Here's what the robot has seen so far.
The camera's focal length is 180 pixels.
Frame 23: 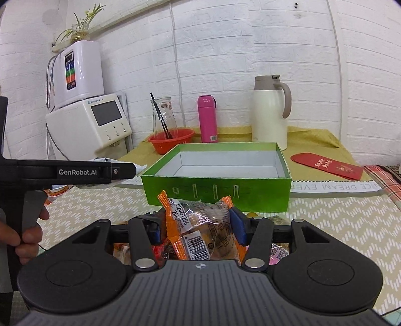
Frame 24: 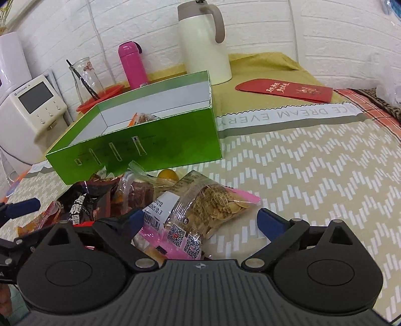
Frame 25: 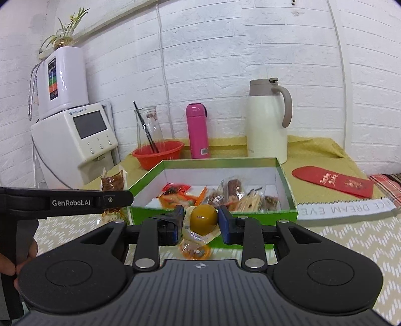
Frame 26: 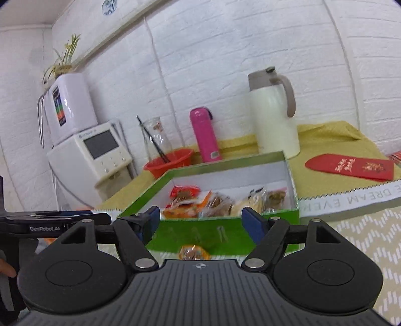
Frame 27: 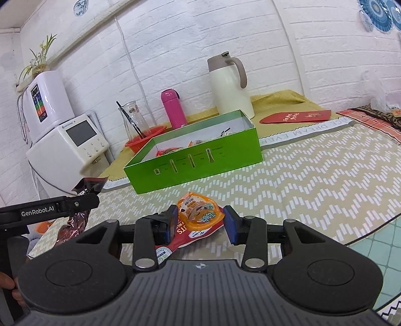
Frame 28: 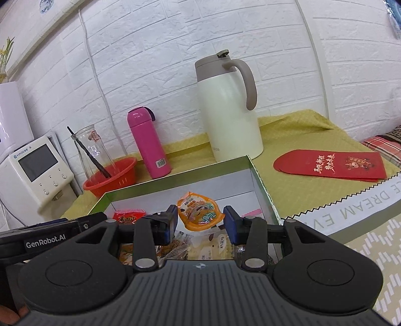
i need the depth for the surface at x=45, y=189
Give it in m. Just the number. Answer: 0.464
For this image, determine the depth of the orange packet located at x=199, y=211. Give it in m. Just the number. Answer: 0.137
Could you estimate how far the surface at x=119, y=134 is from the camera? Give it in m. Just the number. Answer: 0.558
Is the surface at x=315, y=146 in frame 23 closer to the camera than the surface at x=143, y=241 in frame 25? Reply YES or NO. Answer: NO
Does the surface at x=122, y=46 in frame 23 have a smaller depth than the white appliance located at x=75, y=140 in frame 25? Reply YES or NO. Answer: NO
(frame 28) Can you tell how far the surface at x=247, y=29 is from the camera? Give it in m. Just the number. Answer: 0.403
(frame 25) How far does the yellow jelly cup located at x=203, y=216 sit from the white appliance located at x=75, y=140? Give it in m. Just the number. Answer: 0.653
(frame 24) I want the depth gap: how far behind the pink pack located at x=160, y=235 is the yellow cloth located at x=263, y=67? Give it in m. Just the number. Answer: 0.399
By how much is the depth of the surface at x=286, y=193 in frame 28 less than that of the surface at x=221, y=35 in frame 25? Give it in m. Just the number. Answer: 0.264
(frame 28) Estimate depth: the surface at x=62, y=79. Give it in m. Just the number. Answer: 0.487
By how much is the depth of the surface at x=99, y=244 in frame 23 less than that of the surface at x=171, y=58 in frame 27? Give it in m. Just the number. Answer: 0.611
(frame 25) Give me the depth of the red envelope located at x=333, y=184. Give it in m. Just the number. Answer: 0.360
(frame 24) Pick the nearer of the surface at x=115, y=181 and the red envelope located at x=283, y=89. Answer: surface at x=115, y=181
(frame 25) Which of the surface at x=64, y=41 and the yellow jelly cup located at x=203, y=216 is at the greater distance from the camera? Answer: surface at x=64, y=41
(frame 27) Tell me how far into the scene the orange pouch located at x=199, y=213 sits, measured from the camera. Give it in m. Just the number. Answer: 0.132
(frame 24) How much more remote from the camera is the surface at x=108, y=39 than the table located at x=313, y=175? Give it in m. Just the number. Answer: 0.322
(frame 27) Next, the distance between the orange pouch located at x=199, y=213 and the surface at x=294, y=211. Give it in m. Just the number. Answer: 0.134
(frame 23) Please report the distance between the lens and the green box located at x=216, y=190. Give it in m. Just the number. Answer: 0.314
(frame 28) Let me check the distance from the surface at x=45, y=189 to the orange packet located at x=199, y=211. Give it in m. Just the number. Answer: 0.621
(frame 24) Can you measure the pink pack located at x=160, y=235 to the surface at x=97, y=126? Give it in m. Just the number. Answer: 0.367
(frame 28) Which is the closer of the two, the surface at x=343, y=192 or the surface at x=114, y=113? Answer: surface at x=343, y=192
